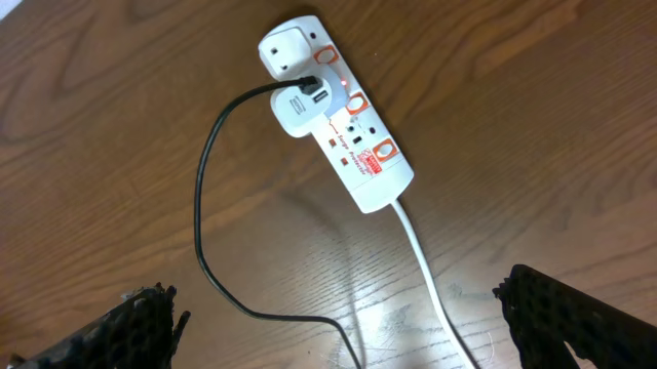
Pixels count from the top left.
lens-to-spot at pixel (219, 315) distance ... 41.4 cm.
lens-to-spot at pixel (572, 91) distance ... 32.0 cm.
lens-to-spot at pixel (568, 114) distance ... 32.3 cm.
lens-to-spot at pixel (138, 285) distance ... 42.5 cm.
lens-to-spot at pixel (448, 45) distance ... 33.1 cm.
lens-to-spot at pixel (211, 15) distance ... 36.0 cm.
